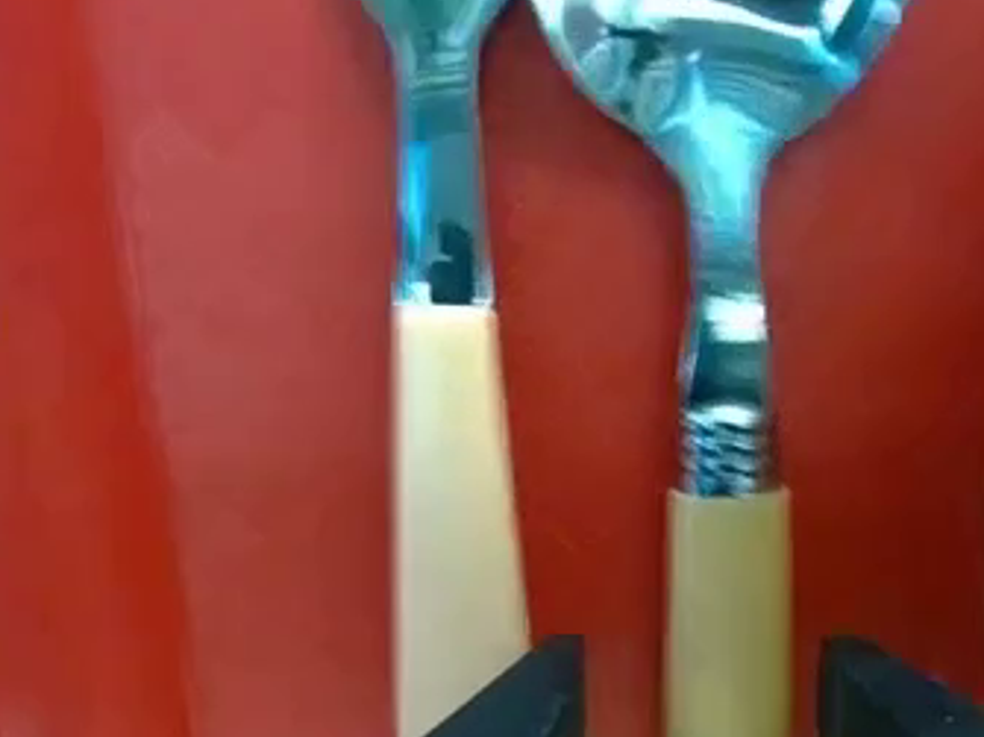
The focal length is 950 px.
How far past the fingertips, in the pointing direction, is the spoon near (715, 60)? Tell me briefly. About 12 millimetres along the axis.
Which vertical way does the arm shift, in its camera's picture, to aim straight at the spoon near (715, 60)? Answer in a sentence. The answer is up.
